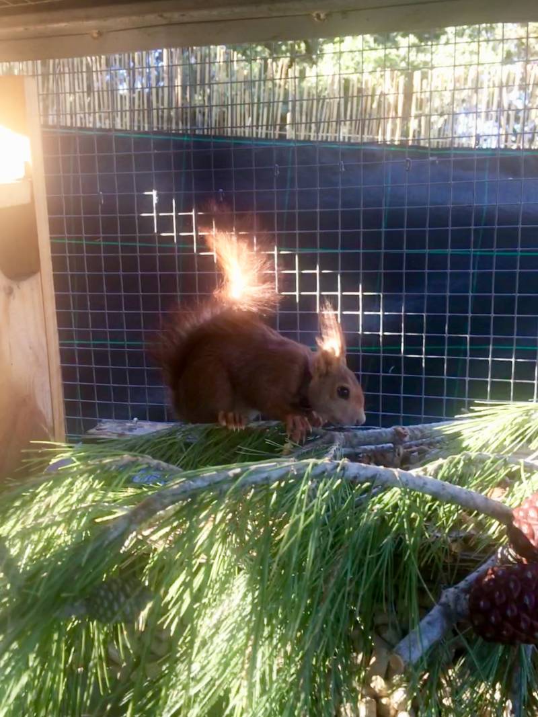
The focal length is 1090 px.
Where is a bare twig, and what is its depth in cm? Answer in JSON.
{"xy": [298, 472], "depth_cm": 83.3}
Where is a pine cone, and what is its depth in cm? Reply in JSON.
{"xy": [117, 601], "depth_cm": 76.4}
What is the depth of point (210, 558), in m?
0.81
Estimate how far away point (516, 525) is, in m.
0.83
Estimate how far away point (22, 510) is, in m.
0.84
